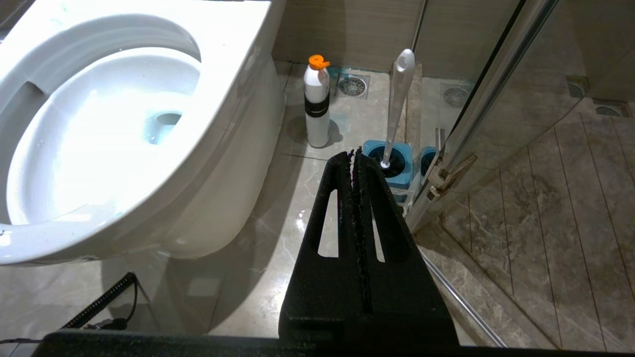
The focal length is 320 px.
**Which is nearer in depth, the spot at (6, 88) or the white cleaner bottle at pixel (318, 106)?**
The spot at (6, 88), I think.

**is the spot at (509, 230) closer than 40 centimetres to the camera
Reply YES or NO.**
NO

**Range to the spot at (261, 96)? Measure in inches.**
Roughly 29.0 inches.

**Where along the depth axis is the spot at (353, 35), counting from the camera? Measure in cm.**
Somewhere near 93.5 centimetres.

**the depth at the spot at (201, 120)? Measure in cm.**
The spot at (201, 120) sits about 41.3 centimetres away.

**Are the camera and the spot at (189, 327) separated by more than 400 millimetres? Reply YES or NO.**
YES

